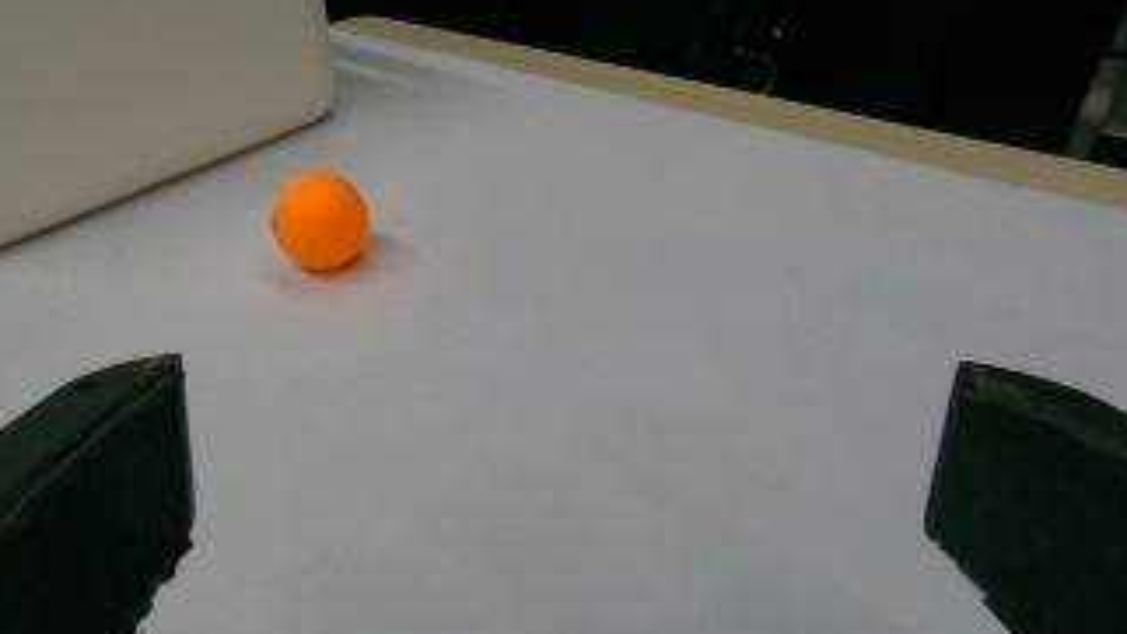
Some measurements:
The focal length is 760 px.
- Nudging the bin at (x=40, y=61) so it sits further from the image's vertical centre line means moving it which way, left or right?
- Left
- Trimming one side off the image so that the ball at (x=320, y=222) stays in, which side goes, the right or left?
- Right
